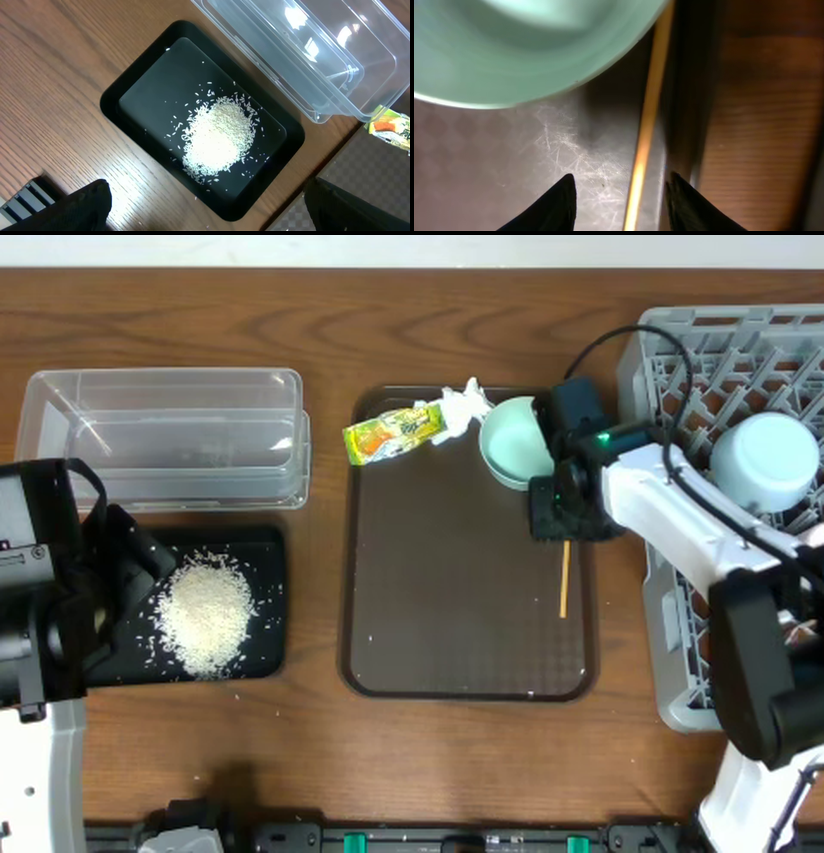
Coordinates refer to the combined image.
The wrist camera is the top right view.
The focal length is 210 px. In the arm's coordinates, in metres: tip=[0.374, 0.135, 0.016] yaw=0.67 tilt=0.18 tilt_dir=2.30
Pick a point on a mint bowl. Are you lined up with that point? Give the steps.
Mint bowl: at (535, 44)
Going straight down, the gripper lands at: (617, 163)
Gap right in the picture: about -0.040 m
Gap up in the picture: about 0.065 m
Picture right, in the arm's axes = (cos(yaw), sin(yaw)) = (cos(0.67), sin(0.67)) = (0.784, 0.621)
Picture up, in the arm's axes = (-sin(yaw), cos(yaw)) = (-0.621, 0.784)
Move = gap right * picture right + gap up * picture up = -0.040 * (0.784, 0.621) + 0.065 * (-0.621, 0.784) = (-0.072, 0.026) m
Goal = tip + move = (0.374, 0.135) + (-0.072, 0.026) = (0.302, 0.161) m
Distance to move = sqrt((-0.072)^2 + 0.026^2) = 0.077 m
Lined up (within 0.02 m)? 0.077 >= 0.02, so no
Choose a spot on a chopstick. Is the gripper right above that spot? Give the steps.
Chopstick: at (648, 110)
Going straight down, the gripper lands at: (617, 163)
Gap right in the picture: about 0.015 m
Gap up in the picture: about 0.034 m
Picture right, in the arm's axes = (cos(yaw), sin(yaw)) = (cos(0.67), sin(0.67)) = (0.784, 0.621)
Picture up, in the arm's axes = (-sin(yaw), cos(yaw)) = (-0.621, 0.784)
Move = gap right * picture right + gap up * picture up = 0.015 * (0.784, 0.621) + 0.034 * (-0.621, 0.784) = (-0.009, 0.036) m
Goal = tip + move = (0.374, 0.135) + (-0.009, 0.036) = (0.365, 0.171) m
Distance to move = sqrt((-0.009)^2 + 0.036^2) = 0.037 m
Lined up (within 0.02 m)? 0.037 >= 0.02, so no
